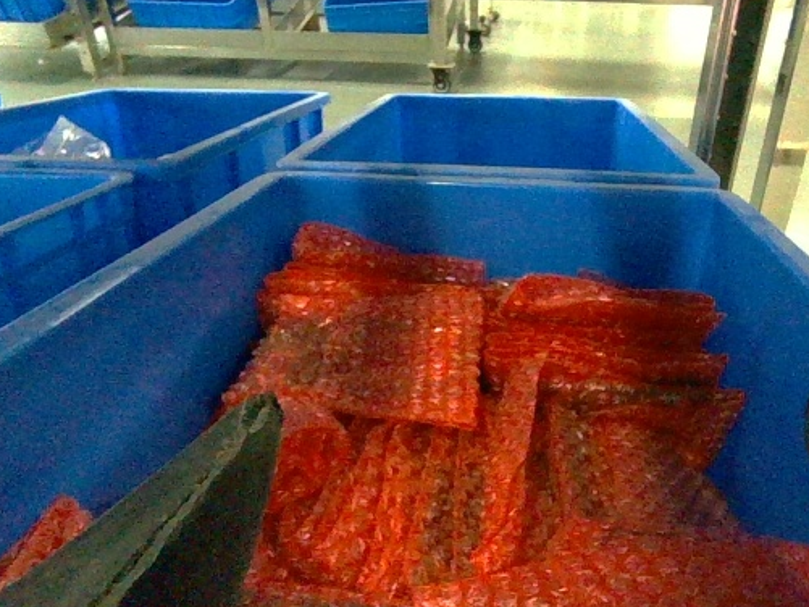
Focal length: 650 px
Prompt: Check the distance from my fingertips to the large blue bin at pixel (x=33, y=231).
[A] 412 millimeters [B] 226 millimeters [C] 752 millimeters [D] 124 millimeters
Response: A

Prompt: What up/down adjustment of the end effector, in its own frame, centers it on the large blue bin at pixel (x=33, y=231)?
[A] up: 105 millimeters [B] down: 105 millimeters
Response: B

